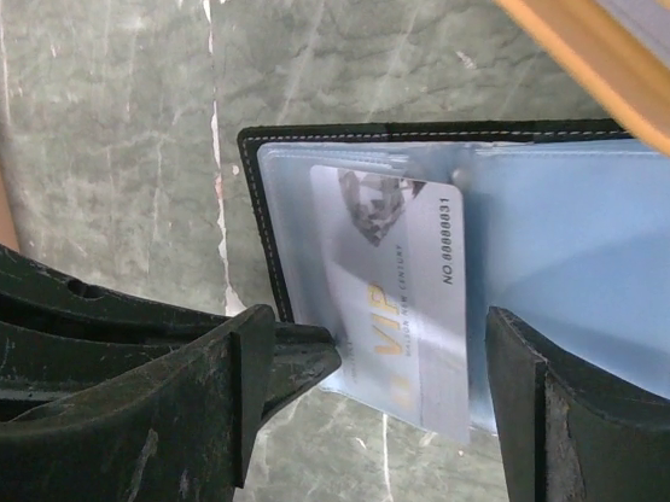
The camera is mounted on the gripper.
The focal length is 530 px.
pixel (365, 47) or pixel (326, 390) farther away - Pixel (326, 390).
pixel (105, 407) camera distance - 86 mm.
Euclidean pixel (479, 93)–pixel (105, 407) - 114 mm.
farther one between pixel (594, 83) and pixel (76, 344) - Pixel (76, 344).
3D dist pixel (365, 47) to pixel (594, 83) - 85 mm.
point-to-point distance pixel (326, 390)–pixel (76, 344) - 106 mm.
